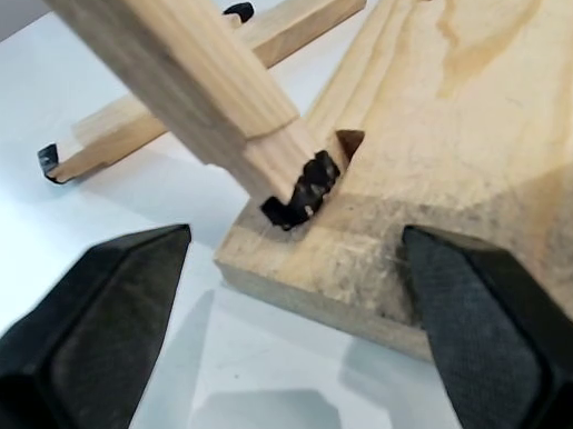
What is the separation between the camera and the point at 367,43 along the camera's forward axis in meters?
0.169

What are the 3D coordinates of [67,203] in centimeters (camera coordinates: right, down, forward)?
(-13.2, -0.6, 20.4)

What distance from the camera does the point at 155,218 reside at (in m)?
0.175

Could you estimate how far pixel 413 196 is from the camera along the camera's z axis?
108 mm

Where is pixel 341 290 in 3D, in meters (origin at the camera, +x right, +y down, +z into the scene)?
(0.016, 0.022, 0.099)

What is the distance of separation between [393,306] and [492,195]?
4.5 centimetres

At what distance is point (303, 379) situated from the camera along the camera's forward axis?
107mm

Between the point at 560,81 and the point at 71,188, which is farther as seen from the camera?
the point at 71,188

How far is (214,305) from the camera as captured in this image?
0.131 m

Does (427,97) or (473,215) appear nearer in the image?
(473,215)

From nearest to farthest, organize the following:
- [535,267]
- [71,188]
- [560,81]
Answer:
[535,267], [560,81], [71,188]

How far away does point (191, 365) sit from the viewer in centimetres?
11.9

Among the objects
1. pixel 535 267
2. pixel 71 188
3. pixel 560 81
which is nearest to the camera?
pixel 535 267

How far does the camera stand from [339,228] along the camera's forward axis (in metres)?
0.110

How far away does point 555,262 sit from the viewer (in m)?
0.085

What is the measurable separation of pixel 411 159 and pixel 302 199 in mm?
41

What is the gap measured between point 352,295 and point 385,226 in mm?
24

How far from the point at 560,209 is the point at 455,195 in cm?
2.6

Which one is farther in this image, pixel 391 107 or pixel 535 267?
pixel 391 107

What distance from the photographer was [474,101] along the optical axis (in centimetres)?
12.4

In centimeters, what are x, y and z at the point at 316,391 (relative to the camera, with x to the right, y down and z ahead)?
(0.9, 5.5, 10.4)

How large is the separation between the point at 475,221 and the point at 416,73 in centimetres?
7.7

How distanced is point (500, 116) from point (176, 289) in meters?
0.118
